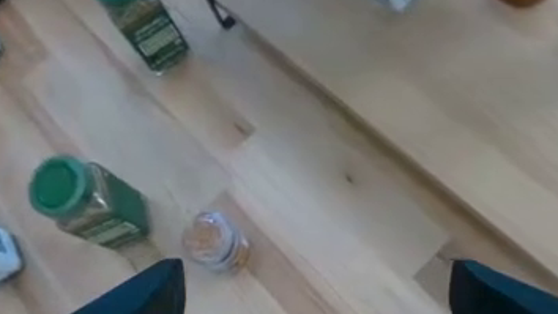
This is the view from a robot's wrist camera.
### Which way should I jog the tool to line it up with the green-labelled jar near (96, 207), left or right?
left

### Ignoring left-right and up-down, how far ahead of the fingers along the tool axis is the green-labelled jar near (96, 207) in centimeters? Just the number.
23.7

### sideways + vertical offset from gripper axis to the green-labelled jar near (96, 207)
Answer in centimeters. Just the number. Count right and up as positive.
(-13.4, -8.0)

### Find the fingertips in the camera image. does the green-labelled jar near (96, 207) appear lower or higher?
higher

